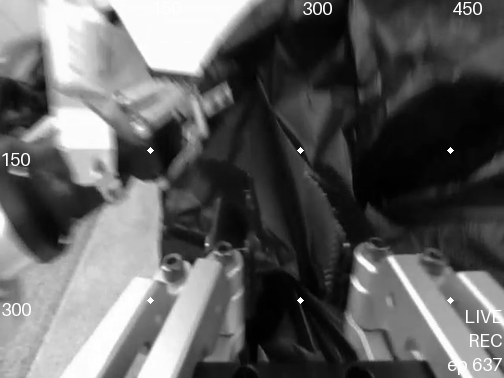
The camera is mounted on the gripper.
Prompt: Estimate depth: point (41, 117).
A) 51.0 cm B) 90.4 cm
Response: B

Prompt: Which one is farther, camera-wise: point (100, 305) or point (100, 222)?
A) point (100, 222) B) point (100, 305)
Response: A

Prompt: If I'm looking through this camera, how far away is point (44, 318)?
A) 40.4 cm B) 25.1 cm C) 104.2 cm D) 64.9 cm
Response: D

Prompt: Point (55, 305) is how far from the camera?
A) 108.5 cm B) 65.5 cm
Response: B

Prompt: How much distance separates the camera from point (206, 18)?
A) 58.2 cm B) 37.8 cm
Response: A

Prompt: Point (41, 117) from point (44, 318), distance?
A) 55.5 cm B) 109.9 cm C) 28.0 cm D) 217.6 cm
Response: A

